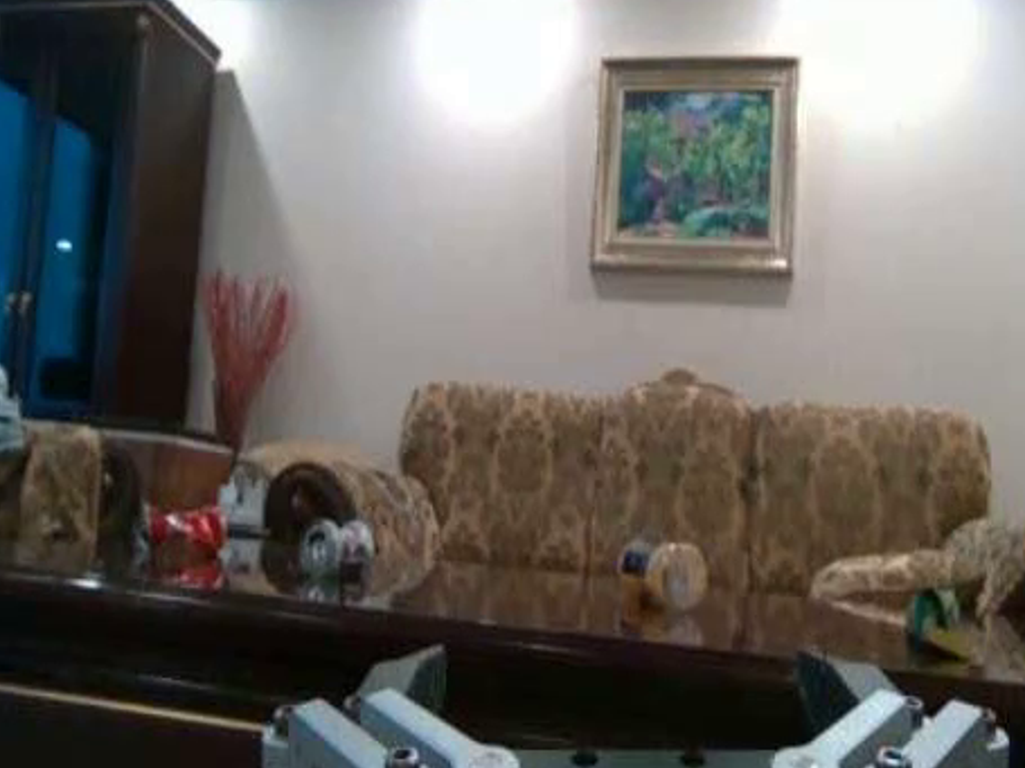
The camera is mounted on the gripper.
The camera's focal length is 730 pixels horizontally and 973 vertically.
[request] the framed painting at pixel [694, 167], width
In feet, please.
[reply] ~2.5 feet
